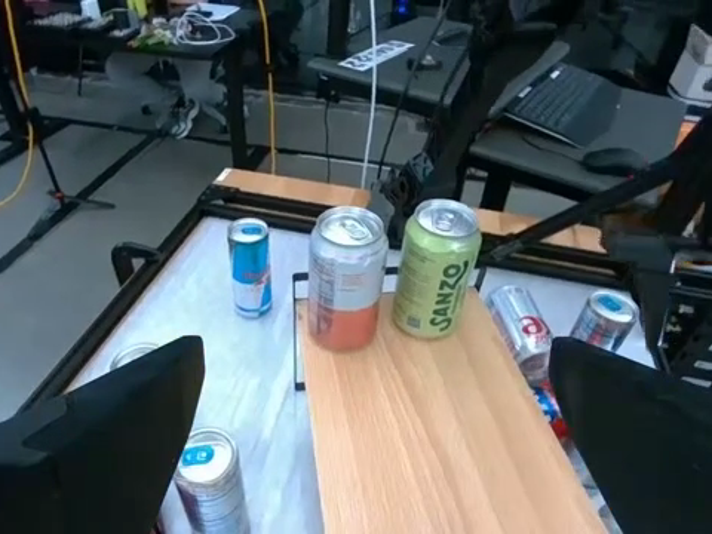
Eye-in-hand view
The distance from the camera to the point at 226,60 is 2.09 meters.
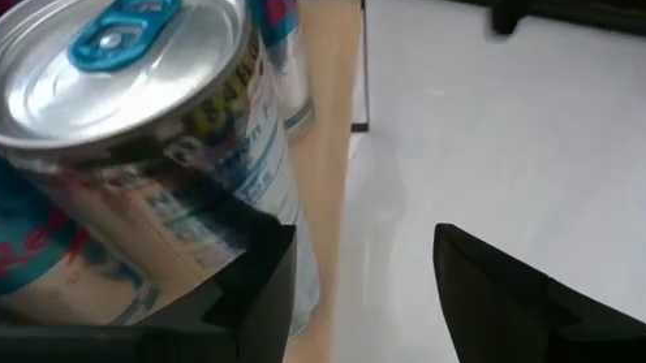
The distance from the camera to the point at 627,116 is 0.40 meters.
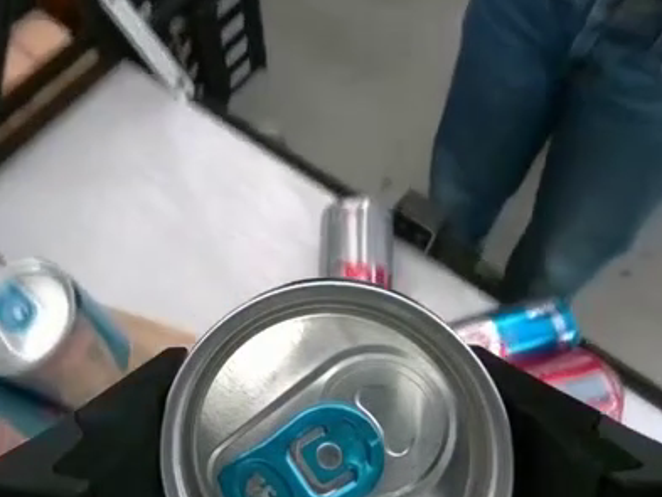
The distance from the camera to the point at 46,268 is 0.22 meters.
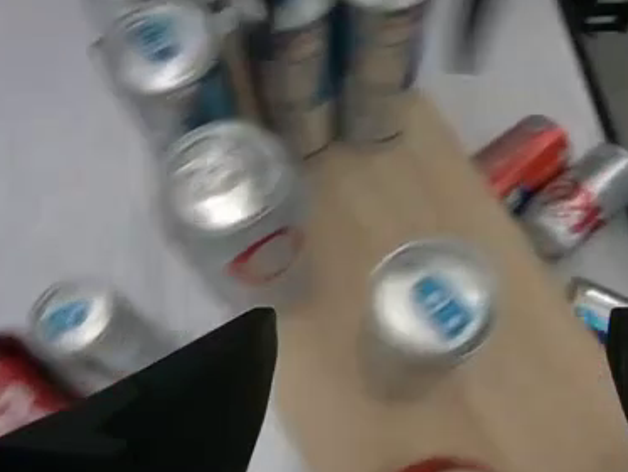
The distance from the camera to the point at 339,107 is 0.35 meters.
